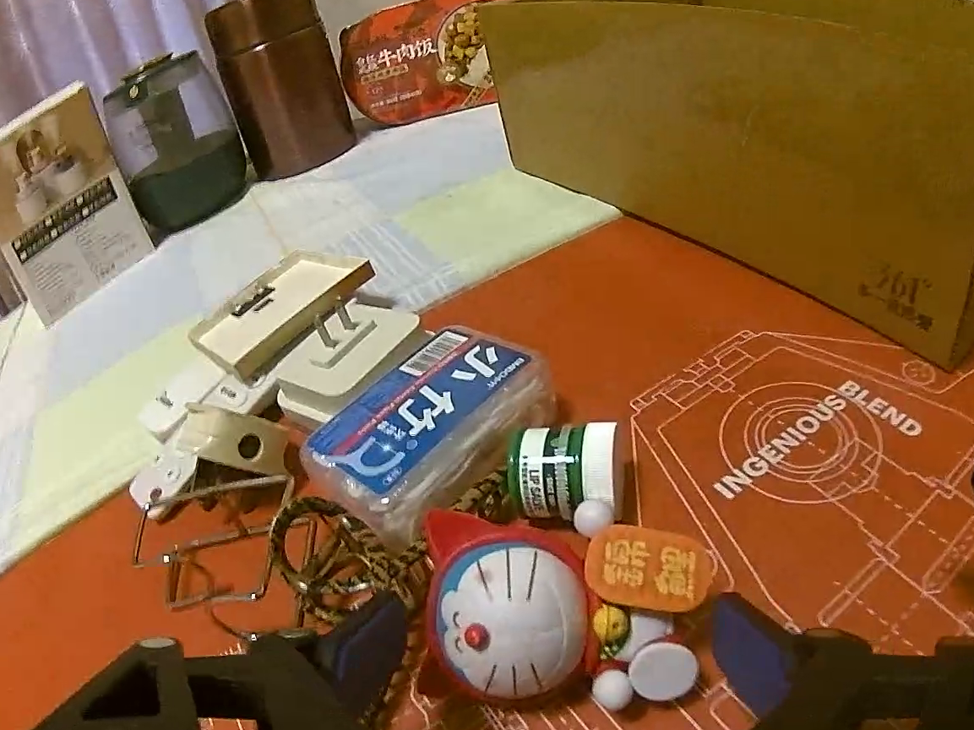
Bucketing x into two bins where bin 0 is the left half, which does the orange tag at [649, 575] fall in, column 1 or column 0?
Answer:
column 1
If the image is covered over from the top downward, is the green-and-white jar hidden before the round white-and-blue cartoon cat toy?
Answer:
yes
